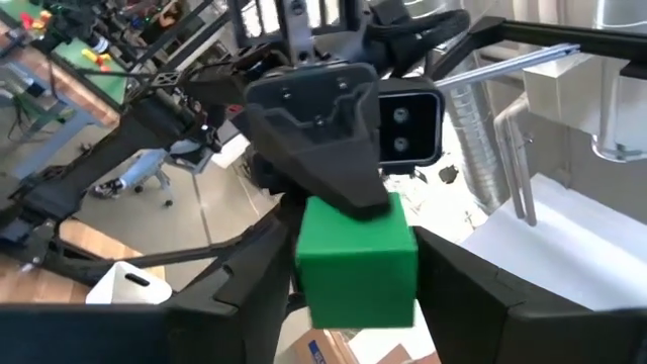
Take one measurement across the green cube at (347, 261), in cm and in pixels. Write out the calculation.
True size ≈ 3.3 cm
Edge pixels: (296, 263), (416, 259)
Size in the image = √((416 − 296)² + (263 − 259)²) = 120 px
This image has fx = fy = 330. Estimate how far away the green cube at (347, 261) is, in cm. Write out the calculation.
Depth = focal length × true size / size in the image = 330 × 3.3 / 120 = 9.1 cm
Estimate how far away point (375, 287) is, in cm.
9.4
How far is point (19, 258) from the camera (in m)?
0.563
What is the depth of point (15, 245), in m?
0.561
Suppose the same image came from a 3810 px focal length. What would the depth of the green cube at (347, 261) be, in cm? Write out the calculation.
Depth = focal length × true size / size in the image = 3810 × 3.3 / 120 = 104.8 cm
